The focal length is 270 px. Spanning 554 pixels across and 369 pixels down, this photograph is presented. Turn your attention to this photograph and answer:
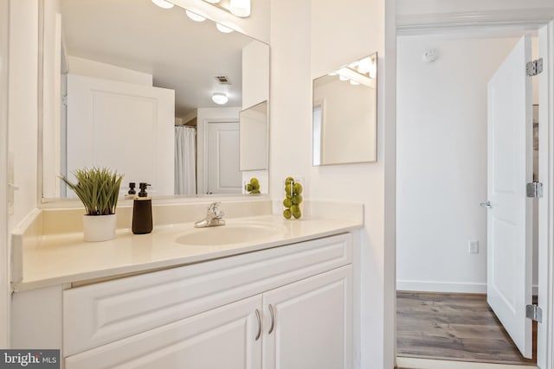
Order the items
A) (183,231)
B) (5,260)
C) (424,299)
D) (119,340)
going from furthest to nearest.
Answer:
1. (424,299)
2. (183,231)
3. (119,340)
4. (5,260)

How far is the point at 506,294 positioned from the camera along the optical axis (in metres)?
1.84

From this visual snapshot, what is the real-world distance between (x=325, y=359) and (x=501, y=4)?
2055 millimetres

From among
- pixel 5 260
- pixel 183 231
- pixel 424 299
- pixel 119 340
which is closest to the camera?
pixel 5 260

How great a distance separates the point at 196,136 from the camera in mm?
1438

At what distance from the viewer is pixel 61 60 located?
1070mm

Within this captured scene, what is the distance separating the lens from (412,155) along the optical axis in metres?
2.59

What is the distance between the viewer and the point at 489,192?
2.14m

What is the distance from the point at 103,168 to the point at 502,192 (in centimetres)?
248

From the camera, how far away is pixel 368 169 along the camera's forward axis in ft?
4.51

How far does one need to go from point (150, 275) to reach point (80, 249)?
0.30 metres

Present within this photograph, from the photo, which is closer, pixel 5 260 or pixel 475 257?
pixel 5 260

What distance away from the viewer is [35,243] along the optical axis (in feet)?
2.68

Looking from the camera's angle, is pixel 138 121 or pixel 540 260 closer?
pixel 138 121

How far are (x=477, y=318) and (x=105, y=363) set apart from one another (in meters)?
2.52

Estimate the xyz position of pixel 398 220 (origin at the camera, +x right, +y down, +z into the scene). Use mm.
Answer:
(1199, 358, 2625)

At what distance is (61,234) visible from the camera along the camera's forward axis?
1.02 meters

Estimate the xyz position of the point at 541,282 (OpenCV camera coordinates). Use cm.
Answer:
(151, 56, 152)

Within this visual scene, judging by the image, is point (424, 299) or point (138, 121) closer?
point (138, 121)

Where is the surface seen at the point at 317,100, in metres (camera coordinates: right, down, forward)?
(0.24, -0.51, 1.62)

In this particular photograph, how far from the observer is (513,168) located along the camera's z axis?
1.74m

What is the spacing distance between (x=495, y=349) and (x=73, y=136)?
2.62 metres

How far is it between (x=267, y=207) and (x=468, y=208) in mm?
2025
